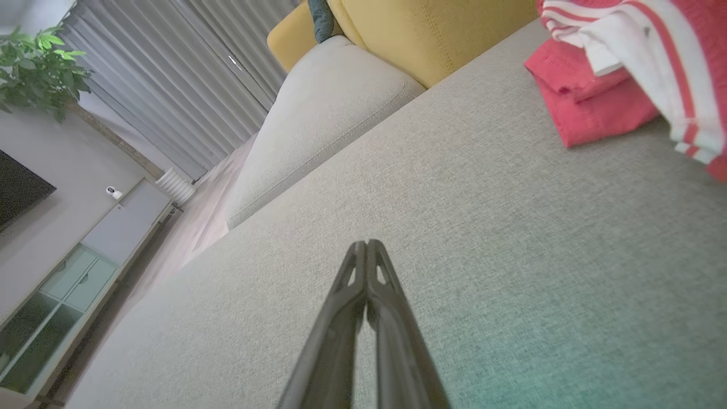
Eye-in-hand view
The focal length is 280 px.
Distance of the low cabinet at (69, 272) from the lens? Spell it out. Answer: One hundred eighty-two centimetres
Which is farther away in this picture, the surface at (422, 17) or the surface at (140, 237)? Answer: The surface at (140, 237)
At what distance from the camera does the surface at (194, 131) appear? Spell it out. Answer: Three hundred forty-seven centimetres
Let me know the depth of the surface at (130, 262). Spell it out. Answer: Two hundred twenty-four centimetres
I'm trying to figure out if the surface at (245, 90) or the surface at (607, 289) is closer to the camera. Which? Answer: The surface at (607, 289)
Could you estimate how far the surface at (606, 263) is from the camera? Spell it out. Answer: Twelve centimetres
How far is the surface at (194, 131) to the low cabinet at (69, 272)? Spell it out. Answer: Two hundred twenty-four centimetres
